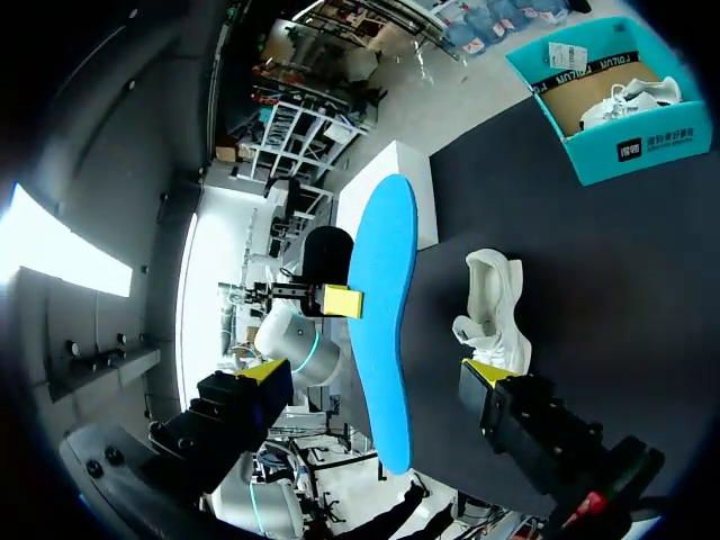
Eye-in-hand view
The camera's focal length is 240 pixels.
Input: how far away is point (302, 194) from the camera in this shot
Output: 390.1 centimetres
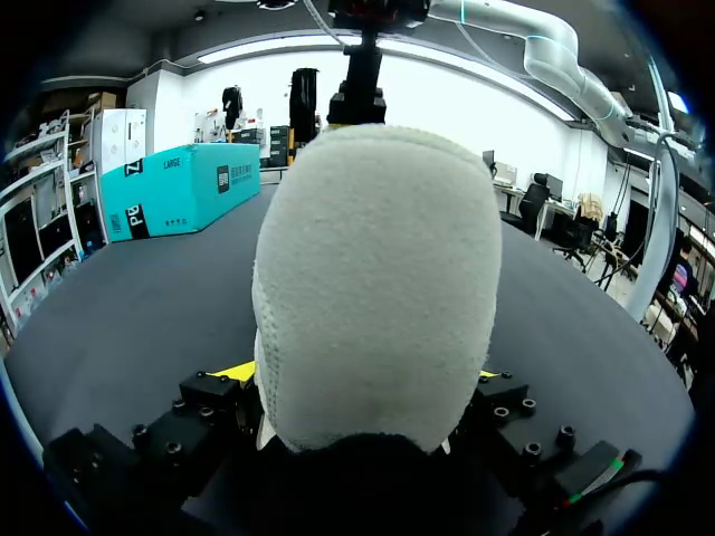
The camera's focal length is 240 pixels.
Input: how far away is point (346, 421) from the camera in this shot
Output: 5.1 centimetres
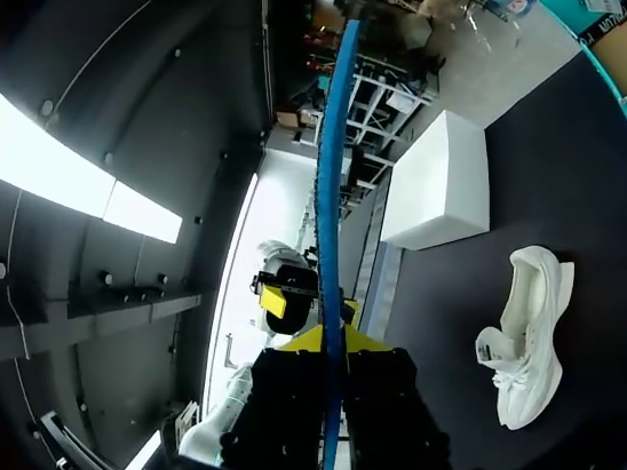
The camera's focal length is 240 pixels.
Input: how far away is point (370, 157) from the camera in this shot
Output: 367.9 centimetres
